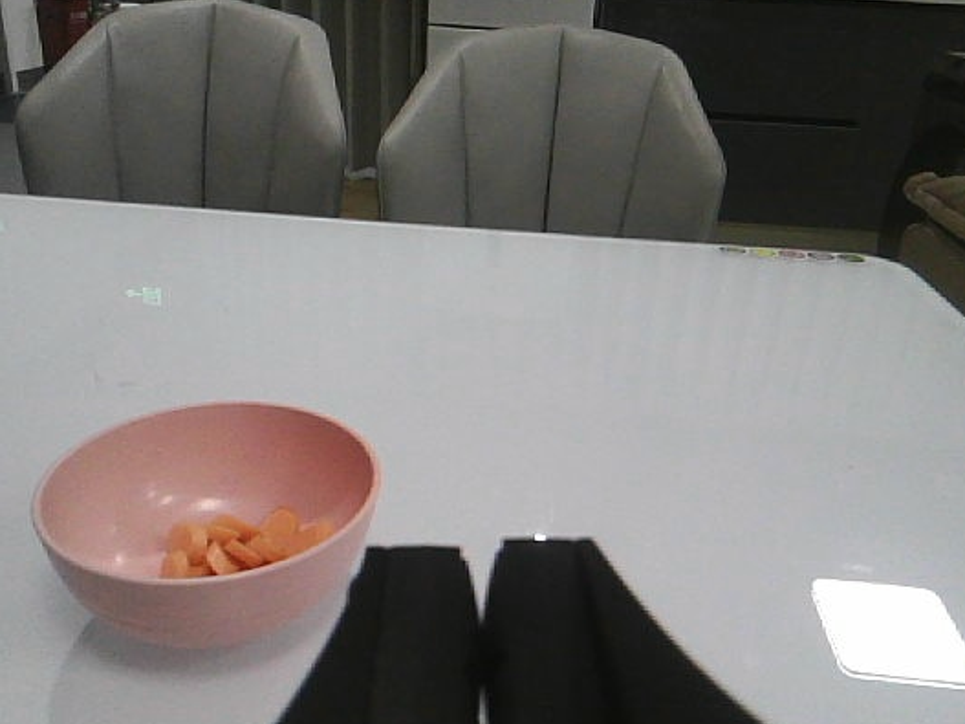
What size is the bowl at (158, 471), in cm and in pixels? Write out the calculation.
True span ≈ 12.3 cm
Edge pixels: (35, 526), (368, 526)
Span in the image = 368 − 35 = 333 px
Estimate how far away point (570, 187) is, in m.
1.310
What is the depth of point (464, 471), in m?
0.490
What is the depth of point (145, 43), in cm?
135.4
